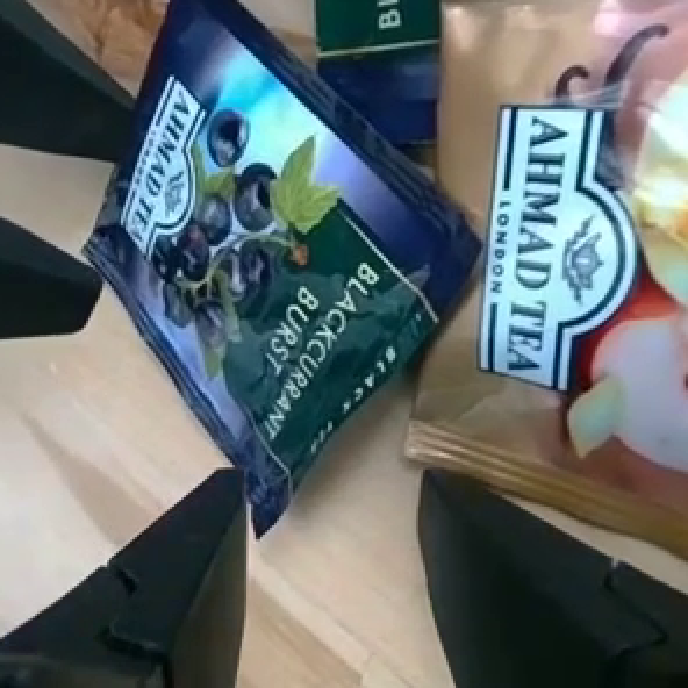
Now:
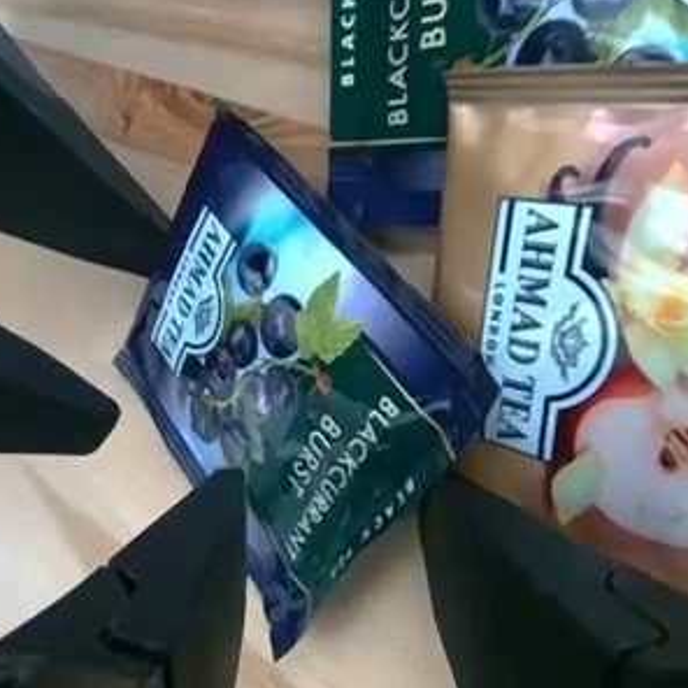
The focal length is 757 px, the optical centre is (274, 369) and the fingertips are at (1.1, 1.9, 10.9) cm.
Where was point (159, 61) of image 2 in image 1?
out of view
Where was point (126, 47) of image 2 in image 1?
out of view
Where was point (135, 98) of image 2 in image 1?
[106, 16]
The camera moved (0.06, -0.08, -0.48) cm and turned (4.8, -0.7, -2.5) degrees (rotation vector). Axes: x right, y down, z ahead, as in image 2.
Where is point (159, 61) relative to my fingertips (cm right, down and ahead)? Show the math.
Match in image 1: out of view, so can't triangulate
Depth: about 13.8 cm
Right of the camera = (x - centre x) * depth / focal length = (159 - 274) * 13.8 / 757 = -2.1 cm
Down from the camera = (y - centre y) * depth / focal length = (61 - 369) * 13.8 / 757 = -5.6 cm
Offset = (right, down, depth) - fingertips = (-2.1, -5.6, 13.8) - (1.1, 1.9, 10.9) = (-3.2, -7.5, 2.9) cm
Between the fingers? no
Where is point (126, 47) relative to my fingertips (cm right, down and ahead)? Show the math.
Match in image 1: out of view, so can't triangulate
Depth: about 14.5 cm
Right of the camera = (x - centre x) * depth / focal length = (126 - 274) * 14.5 / 757 = -2.8 cm
Down from the camera = (y - centre y) * depth / focal length = (47 - 369) * 14.5 / 757 = -6.2 cm
Offset = (right, down, depth) - fingertips = (-2.8, -6.2, 14.5) - (1.1, 1.9, 10.9) = (-3.9, -8.1, 3.6) cm
Between the fingers? no
